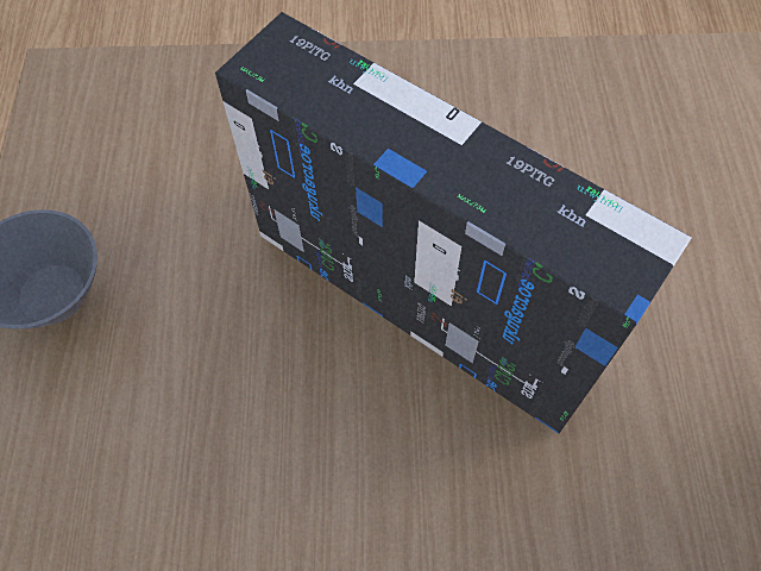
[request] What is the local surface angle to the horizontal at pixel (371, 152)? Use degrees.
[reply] 0
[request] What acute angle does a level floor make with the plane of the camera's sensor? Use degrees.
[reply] 27
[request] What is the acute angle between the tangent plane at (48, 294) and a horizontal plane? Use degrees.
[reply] 0
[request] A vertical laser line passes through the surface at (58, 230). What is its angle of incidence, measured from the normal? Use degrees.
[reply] 63
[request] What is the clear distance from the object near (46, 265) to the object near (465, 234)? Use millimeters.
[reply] 96
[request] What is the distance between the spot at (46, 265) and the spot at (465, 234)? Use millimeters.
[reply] 296
